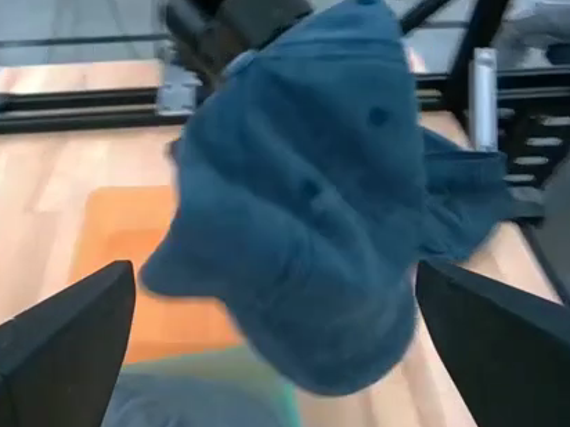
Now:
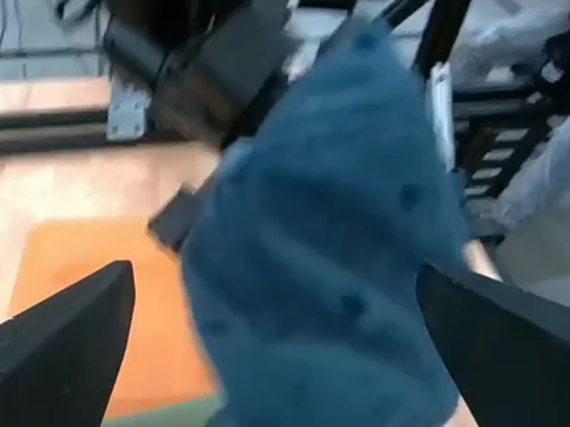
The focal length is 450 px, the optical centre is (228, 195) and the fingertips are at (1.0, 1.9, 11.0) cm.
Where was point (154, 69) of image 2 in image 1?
[197, 30]
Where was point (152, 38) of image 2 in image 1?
[198, 4]
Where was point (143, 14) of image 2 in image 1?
out of view
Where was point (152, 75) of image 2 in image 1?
[195, 35]
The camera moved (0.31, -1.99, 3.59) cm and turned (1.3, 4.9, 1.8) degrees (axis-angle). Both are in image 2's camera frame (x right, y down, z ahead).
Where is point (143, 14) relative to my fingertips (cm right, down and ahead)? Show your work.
In image 1: out of view, so can't triangulate
Depth ≈ 24.0 cm
Right of the camera = (x - centre x) × depth / focal length = (143 - 228) × 24.0 / 450 = -4.5 cm
Down from the camera = (y - centre y) × depth / focal length = (14 - 195) × 24.0 / 450 = -9.7 cm
From the fingertips = (right, down, depth) - fingertips = (-4.5, -9.7, 24.0) - (1.0, 1.9, 11.0) = (-5.5, -11.6, 13.0) cm
Between the fingers? no
